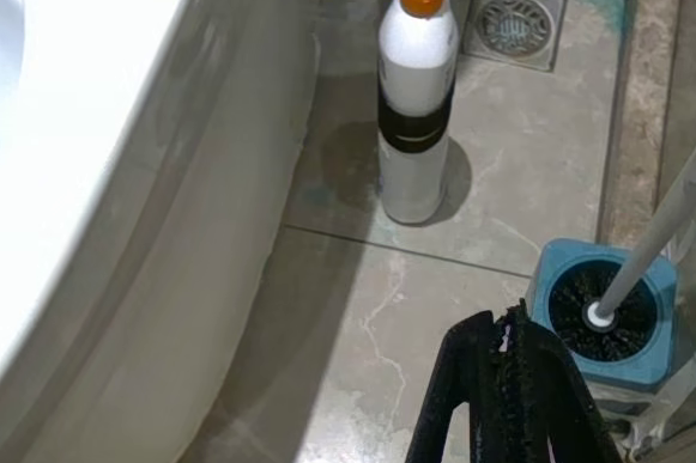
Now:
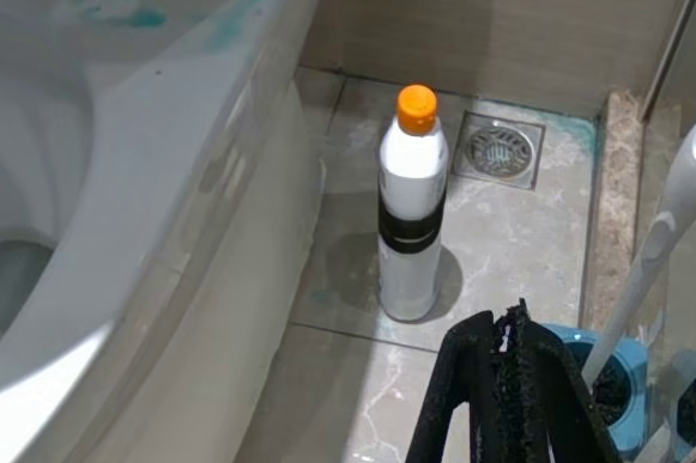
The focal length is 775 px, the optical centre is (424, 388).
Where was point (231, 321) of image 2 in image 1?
[216, 231]
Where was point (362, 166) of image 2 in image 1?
[360, 44]
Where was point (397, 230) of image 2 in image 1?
[398, 127]
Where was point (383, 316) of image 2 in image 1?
[385, 218]
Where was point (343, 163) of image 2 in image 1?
[339, 39]
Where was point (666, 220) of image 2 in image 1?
out of view
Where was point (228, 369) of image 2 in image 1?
[214, 283]
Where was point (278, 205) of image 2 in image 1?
[265, 94]
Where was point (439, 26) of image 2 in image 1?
out of view
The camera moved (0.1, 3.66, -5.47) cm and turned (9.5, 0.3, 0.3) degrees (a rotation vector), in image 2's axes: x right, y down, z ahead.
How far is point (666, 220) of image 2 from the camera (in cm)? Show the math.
Same point in image 1: out of view, so can't triangulate
Depth by eye ≈ 41.7 cm
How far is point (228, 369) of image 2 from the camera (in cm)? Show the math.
Same point in image 1: (214, 283)
Lens distortion: small
With the camera's turn undone = (214, 283) rotated by (-9.5, -0.3, -0.3) degrees = (211, 413)
Parallax in y = 413 - 369 = 44 px
Pixels from centre = 413 - 388 = 25 px
Depth = (focal length · move down - pixels from centre · move ahead) / parallax = (775 · 3.66 - 25 · (-5.47)) / 44 = (2836.5 - (-136.75)) / 44 = 2973.25 / 44 = 67.6 cm
